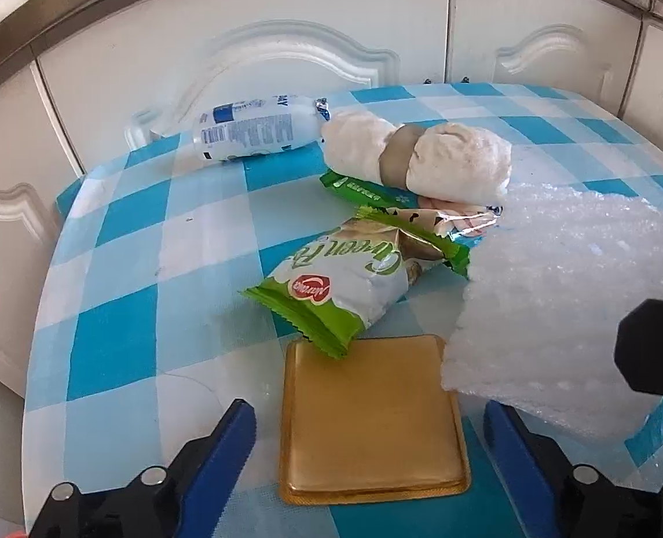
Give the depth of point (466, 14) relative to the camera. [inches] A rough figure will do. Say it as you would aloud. Twelve inches.
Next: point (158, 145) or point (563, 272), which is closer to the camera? Point (563, 272).
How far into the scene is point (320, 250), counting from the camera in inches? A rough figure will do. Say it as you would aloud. Six inches.
